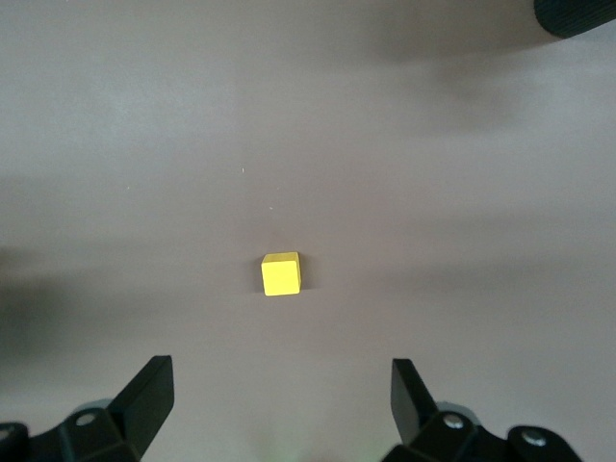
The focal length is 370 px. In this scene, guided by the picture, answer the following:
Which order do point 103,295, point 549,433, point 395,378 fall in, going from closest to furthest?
point 549,433 < point 395,378 < point 103,295

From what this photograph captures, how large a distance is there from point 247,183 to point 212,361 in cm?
29.7

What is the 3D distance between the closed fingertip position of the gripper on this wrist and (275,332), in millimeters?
440

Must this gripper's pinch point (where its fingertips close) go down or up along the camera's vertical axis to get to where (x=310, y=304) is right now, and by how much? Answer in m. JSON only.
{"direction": "down", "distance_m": 0.052}

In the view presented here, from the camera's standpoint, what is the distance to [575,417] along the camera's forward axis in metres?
0.609

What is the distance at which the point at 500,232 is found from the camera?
545mm

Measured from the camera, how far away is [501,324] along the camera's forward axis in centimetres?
57.7

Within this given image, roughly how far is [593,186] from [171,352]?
68.7cm

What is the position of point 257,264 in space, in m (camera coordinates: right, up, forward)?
(-0.080, -0.048, 0.566)

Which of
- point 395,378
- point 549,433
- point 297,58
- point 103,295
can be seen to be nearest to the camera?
point 549,433

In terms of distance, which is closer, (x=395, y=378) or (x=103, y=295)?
(x=395, y=378)

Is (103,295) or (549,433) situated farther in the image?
(103,295)

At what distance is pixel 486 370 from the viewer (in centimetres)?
59.5

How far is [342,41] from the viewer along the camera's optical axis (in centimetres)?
49.4

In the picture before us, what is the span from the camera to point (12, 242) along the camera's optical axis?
0.567 m

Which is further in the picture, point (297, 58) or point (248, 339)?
point (248, 339)

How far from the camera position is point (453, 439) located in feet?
0.320

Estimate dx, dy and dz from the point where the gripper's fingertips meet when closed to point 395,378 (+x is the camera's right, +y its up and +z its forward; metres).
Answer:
(0.044, 0.002, -0.018)

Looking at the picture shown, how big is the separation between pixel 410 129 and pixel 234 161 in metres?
0.252

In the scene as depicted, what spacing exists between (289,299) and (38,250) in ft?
1.297

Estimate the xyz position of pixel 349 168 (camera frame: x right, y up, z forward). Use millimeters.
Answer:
(56, 90, 531)

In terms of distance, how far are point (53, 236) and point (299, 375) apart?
441 mm

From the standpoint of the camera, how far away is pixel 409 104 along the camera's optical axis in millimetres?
509

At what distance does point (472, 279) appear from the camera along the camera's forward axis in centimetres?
56.2

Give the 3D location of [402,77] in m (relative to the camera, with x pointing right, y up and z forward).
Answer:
(0.125, 0.210, 0.501)

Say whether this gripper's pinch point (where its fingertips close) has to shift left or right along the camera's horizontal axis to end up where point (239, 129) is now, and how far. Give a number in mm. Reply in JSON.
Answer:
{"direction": "left", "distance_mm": 89}

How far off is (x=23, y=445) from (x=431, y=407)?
0.383 ft
